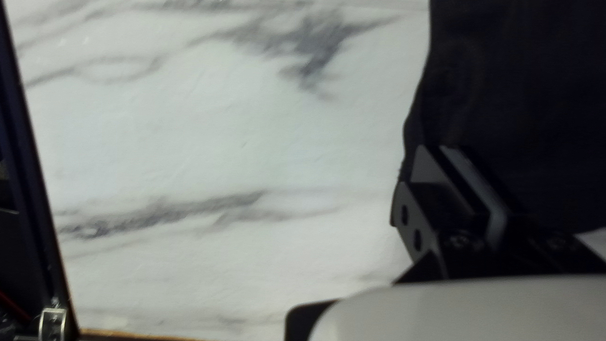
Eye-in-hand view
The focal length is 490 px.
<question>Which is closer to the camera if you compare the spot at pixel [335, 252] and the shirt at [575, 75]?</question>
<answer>The shirt at [575, 75].</answer>
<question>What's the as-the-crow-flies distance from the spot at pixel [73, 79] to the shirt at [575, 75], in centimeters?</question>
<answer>26.5 centimeters.</answer>
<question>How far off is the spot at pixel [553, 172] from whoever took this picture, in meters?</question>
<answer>0.307 meters.</answer>
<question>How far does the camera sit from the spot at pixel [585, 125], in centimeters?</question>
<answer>29.0 centimeters.</answer>
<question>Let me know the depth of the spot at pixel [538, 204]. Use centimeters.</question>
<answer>31.9 centimeters.</answer>
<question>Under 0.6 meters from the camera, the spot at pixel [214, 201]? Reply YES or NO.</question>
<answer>YES.</answer>
